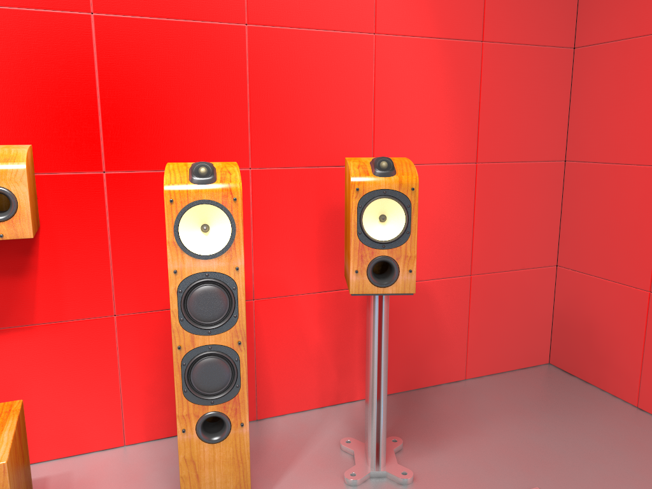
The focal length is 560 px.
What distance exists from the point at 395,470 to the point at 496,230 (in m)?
1.17

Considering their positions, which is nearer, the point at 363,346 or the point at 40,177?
the point at 40,177

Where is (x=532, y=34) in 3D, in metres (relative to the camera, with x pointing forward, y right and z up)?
(2.43, 0.89, 0.90)

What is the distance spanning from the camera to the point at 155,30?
6.11ft

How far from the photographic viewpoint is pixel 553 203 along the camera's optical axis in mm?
2641

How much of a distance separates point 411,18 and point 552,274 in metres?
1.38

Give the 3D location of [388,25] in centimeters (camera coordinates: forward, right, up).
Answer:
(217, 24, 84)

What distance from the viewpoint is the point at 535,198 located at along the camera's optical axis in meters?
2.59

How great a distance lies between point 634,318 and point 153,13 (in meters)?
2.18

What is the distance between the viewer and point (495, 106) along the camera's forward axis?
242 centimetres

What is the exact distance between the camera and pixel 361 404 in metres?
2.39

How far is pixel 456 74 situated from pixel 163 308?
4.88ft

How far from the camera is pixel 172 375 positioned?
209 cm

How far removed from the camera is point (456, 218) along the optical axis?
2.45m

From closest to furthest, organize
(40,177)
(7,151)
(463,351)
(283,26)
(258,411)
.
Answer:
(7,151)
(40,177)
(283,26)
(258,411)
(463,351)

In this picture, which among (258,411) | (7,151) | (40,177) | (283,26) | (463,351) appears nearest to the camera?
(7,151)

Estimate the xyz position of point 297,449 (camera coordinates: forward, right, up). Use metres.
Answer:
(2.05, -0.10, -0.74)

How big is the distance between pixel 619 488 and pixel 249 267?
146 centimetres

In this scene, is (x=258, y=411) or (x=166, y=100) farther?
(x=258, y=411)

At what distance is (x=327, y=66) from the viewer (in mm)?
2107

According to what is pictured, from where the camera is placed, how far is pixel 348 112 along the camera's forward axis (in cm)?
217

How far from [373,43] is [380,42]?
31 mm
